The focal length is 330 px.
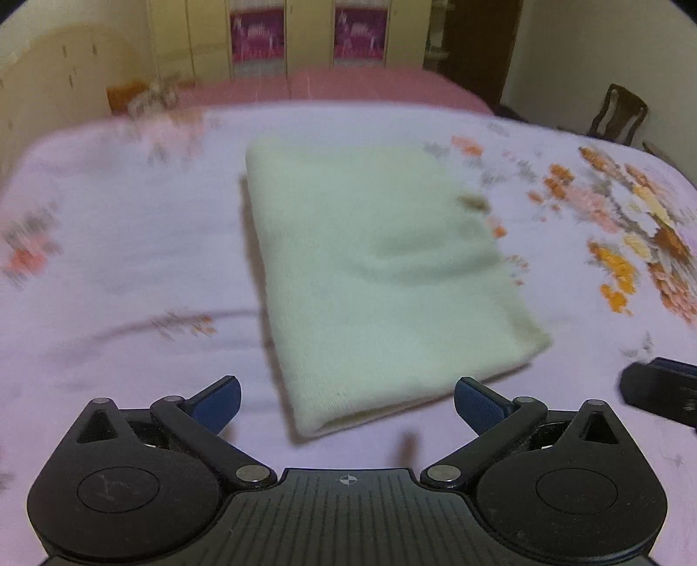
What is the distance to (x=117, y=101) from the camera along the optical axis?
1108mm

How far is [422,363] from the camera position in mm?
182

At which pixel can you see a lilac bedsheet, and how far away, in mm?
(131, 244), 244 mm

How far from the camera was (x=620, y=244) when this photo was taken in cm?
31.4

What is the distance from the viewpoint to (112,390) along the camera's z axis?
0.167 metres

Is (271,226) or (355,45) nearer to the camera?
(271,226)

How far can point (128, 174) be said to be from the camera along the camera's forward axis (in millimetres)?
303

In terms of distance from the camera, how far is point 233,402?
0.125 m

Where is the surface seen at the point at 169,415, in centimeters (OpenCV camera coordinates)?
(-5.4, 3.4, 8.1)

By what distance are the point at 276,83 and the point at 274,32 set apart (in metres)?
0.773

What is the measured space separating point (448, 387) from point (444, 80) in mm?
2072

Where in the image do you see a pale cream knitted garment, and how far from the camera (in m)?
[384,279], 0.210 m

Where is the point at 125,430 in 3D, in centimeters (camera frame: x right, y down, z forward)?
(-6.0, 3.5, 6.7)

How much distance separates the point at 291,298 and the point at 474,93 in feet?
11.742

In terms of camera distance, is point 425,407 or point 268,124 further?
point 268,124

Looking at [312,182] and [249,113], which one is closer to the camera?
[312,182]

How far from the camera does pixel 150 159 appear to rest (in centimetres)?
32.3

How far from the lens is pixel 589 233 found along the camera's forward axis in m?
0.315

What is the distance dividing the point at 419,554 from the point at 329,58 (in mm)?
2688
